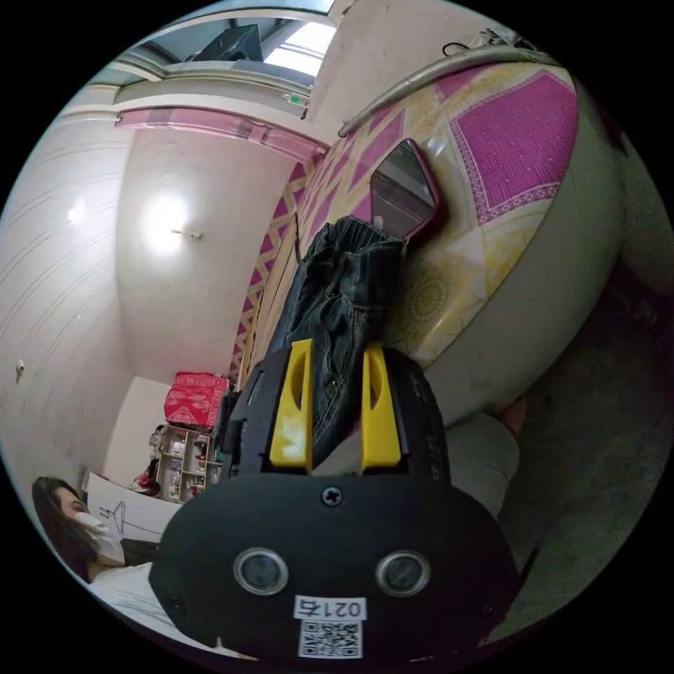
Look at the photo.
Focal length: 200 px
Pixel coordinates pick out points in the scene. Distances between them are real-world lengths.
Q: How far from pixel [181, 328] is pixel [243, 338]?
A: Just about 3.1 feet.
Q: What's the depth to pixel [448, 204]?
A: Roughly 0.4 feet.
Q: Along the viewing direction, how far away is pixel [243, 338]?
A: 8.7 feet or so.
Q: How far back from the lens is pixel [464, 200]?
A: Depth: 0.4 feet.
